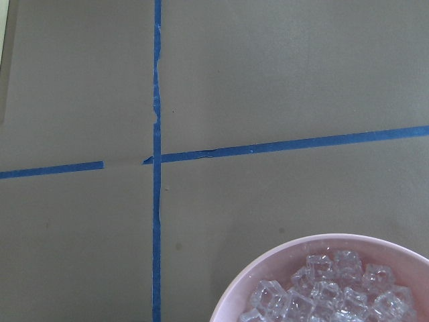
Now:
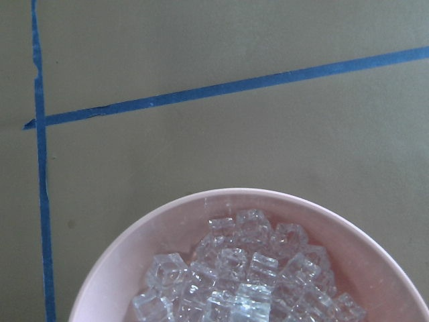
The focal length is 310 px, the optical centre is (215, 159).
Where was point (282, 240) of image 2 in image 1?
[371, 278]
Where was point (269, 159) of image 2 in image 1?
[354, 206]
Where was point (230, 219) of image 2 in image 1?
[327, 256]
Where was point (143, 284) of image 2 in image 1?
[248, 304]
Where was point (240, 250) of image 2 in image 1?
[334, 284]
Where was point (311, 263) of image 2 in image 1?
[399, 302]
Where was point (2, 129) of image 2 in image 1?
[125, 163]
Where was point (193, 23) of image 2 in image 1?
[289, 86]
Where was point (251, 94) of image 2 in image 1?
[339, 149]
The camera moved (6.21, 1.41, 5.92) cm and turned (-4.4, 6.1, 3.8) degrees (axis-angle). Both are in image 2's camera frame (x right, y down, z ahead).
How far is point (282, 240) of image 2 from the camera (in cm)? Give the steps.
Match in image 1: (371, 278)
Lens distortion: small
Without the rotation = (371, 278) rotated by (4.4, -6.1, -3.8) degrees = (335, 238)
Parallax in x = 335 - 282 = 53 px
Pixels from centre = 335 - 215 = 120 px
Depth = (focal length · move right - pixels from centre · move ahead) / parallax = (310 · 6.21 - 120 · 5.92) / 53 = (1925.1 - 710.4) / 53 = 1214.7 / 53 = 22.9 cm
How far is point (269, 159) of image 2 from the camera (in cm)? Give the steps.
Match in image 1: (354, 206)
Lens distortion: small
Without the rotation = (354, 206) rotated by (4.4, -6.1, -3.8) degrees = (317, 173)
Parallax in x = 317 - 269 = 48 px
Pixels from centre = 317 - 215 = 102 px
Depth = (focal length · move right - pixels from centre · move ahead) / parallax = (310 · 6.21 - 102 · 5.92) / 48 = (1925.1 - 603.84) / 48 = 1321.26 / 48 = 27.5 cm
